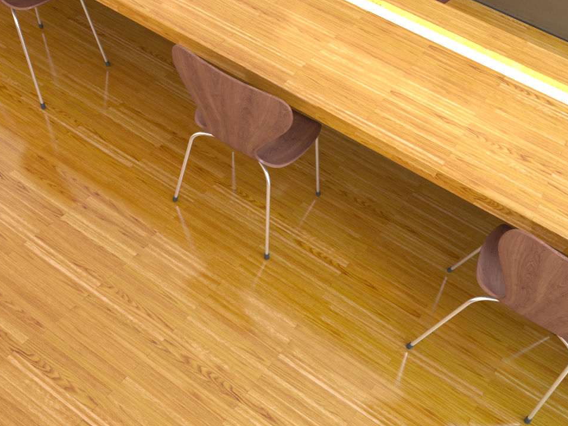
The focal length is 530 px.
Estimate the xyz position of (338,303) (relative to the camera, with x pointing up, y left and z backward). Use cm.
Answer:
(-31, -18, -178)

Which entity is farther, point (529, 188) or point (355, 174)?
point (355, 174)

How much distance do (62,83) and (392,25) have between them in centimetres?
139

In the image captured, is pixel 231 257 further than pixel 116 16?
No

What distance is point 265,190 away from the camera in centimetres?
203

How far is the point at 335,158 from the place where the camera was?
2181 millimetres

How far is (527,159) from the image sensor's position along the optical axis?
1430 mm

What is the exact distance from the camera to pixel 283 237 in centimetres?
191

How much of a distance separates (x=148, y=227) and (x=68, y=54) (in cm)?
102

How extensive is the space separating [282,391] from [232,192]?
774 millimetres

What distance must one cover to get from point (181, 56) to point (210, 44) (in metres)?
0.18

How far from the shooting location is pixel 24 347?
1.56m

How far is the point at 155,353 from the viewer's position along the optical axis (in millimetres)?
1596

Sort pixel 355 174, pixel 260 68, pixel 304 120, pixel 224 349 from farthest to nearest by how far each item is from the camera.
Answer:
pixel 355 174
pixel 304 120
pixel 224 349
pixel 260 68

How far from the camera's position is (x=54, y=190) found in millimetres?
1908

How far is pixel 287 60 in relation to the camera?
1554 mm

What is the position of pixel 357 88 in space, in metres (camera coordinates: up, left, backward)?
(0.36, -0.21, -1.52)

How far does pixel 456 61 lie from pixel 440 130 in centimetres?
34

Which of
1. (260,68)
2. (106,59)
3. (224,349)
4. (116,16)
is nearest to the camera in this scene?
(260,68)

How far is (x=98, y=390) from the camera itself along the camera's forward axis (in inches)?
59.5

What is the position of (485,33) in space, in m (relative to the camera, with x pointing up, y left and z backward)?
(0.61, -0.68, -1.78)

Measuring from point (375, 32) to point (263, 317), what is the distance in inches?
38.9

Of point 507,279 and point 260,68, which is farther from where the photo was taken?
point 260,68
